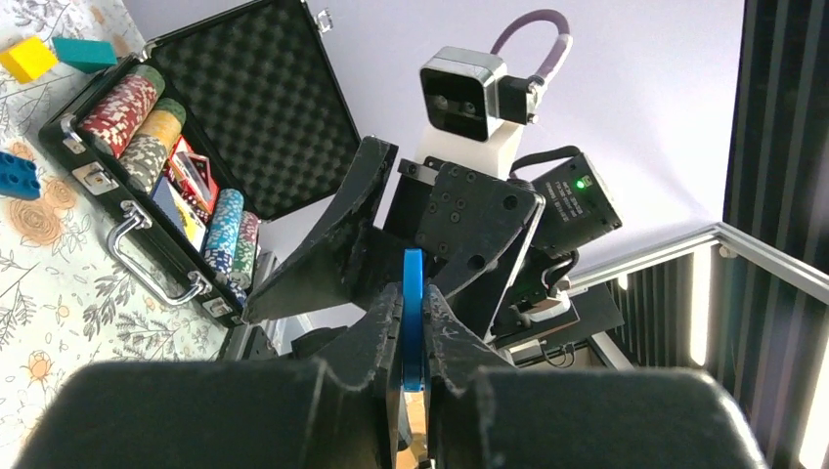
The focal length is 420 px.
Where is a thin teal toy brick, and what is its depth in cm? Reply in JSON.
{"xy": [84, 54], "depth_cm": 43.2}
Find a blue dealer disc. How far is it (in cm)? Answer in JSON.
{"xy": [413, 256], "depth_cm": 14.1}
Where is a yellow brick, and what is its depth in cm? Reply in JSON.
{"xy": [26, 59], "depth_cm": 36.2}
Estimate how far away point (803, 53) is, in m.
1.85
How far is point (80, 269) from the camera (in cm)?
35.6
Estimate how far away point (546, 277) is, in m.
0.34
